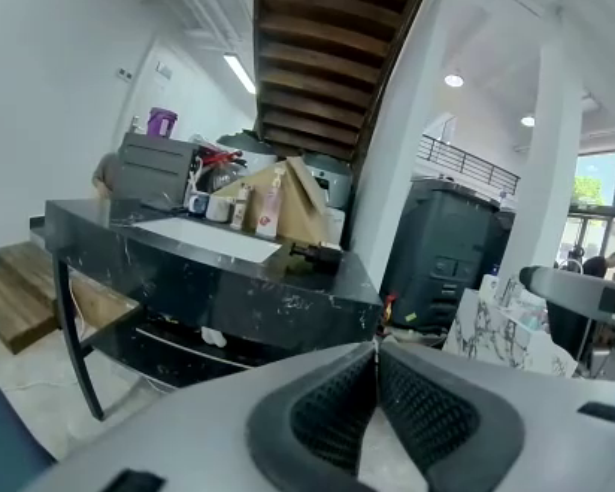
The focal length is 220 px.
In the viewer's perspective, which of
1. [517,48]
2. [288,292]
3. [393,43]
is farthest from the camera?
[517,48]

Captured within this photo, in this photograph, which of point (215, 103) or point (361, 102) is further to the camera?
point (215, 103)

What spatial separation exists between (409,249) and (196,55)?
362.7 centimetres

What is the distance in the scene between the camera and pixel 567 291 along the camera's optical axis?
99mm

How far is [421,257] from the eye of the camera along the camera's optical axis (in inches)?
45.56

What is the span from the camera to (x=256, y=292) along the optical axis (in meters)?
0.47

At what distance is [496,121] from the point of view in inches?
136.32

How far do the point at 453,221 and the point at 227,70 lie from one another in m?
4.04

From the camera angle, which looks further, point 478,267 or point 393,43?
point 393,43

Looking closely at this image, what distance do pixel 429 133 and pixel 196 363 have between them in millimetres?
5369

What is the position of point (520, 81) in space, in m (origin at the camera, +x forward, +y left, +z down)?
(2.127, -3.385, -2.896)

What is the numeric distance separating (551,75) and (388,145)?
4.222 ft

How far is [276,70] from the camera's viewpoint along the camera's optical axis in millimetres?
1988

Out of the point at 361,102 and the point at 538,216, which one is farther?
the point at 361,102

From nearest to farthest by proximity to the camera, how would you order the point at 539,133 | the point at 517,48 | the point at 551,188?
the point at 551,188, the point at 539,133, the point at 517,48

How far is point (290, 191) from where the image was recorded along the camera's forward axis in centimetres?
89.1

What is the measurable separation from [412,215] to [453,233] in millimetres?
271

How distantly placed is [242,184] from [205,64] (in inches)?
128.07

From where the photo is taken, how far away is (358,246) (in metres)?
1.61

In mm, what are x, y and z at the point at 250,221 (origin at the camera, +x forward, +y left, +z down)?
(961, 240, -100)

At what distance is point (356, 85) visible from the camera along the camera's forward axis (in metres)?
1.91

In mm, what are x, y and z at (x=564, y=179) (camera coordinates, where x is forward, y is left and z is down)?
(701, -1411, -380)

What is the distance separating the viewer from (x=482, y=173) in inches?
156.74
